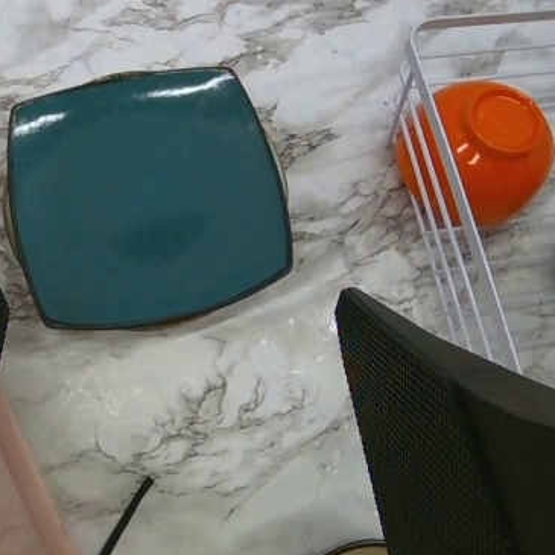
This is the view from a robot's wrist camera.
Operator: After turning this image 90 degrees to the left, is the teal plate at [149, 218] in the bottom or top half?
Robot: Bottom
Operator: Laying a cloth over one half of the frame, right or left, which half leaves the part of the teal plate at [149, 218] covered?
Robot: Left
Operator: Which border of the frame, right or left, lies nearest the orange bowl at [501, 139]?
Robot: Right
